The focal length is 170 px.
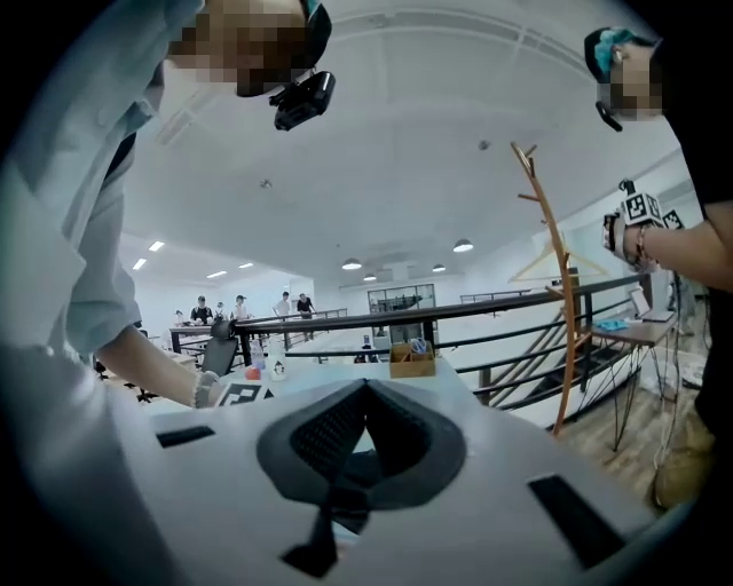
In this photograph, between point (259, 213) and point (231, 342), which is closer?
point (231, 342)

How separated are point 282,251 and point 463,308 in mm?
4208

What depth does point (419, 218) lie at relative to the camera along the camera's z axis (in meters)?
4.615

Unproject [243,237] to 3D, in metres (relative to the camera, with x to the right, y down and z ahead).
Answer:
(-2.519, -1.144, 2.933)

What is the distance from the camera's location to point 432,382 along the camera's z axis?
63.9cm

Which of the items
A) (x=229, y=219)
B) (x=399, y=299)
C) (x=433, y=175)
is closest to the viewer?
(x=229, y=219)

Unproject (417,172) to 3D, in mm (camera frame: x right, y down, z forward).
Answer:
(976, -2443, 2959)

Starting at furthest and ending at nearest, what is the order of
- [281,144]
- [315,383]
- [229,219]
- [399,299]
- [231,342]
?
[399,299], [229,219], [281,144], [231,342], [315,383]

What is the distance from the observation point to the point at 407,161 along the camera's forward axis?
2.694 metres

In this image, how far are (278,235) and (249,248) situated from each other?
807mm

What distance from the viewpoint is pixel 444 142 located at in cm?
220.1

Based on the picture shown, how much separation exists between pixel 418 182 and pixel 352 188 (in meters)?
1.434

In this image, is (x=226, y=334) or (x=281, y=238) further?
(x=281, y=238)

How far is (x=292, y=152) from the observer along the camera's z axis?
218.6cm

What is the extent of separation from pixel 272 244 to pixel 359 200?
89.51 inches

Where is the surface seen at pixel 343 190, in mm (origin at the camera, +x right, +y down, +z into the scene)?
(-547, -2223, 3344)

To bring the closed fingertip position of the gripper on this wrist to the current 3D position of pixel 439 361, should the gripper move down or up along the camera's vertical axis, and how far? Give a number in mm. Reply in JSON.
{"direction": "down", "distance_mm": 297}

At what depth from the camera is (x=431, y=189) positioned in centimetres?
346.8

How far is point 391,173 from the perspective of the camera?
297.3cm

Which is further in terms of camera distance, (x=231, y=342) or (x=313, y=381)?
(x=231, y=342)

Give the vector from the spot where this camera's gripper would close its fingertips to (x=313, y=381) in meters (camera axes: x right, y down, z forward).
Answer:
(-0.267, 0.381, 0.674)

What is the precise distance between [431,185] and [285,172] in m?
2.999

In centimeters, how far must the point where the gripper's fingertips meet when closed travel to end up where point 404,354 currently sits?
77.3

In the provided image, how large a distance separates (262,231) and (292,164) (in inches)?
62.55

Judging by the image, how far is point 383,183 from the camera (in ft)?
10.676

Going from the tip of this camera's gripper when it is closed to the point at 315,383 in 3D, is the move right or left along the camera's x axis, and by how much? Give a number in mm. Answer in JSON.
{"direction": "left", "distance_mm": 247}

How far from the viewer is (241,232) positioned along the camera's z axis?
2.849 metres
